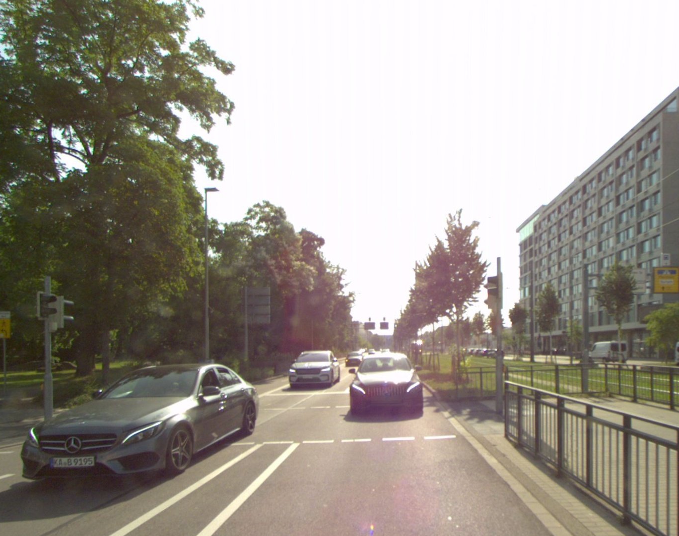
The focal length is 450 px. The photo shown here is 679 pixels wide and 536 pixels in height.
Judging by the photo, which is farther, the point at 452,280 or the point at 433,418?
the point at 452,280

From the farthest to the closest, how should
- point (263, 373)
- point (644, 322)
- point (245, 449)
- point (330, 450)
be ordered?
point (644, 322), point (263, 373), point (245, 449), point (330, 450)

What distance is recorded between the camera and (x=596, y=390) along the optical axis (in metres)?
13.9

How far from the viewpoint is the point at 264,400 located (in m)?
15.7

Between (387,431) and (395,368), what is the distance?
3710 mm

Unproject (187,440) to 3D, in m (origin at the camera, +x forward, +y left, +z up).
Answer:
(6.10, 2.05, -2.35)

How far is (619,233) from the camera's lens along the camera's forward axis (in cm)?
6580

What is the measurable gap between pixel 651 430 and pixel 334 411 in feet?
25.3

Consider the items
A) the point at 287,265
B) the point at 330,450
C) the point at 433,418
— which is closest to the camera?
the point at 330,450

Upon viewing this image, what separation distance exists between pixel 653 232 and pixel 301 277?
49.8 meters

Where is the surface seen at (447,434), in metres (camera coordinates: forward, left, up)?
(7.99, -2.06, -3.13)

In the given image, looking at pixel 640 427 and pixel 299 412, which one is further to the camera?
pixel 299 412

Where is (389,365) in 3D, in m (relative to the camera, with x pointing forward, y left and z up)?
(12.00, -1.40, -2.66)

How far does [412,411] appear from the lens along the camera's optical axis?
36.6 feet

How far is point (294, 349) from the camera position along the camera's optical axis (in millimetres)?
42486

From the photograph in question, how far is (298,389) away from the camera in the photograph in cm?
1952

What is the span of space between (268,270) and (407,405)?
20.4 m

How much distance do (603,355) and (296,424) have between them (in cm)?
4302

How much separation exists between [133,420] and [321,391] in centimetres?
1294

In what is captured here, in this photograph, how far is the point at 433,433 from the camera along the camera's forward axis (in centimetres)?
820

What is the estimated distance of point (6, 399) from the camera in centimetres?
1760

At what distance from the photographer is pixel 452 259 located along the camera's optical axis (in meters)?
18.4

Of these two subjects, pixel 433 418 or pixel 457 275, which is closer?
pixel 433 418
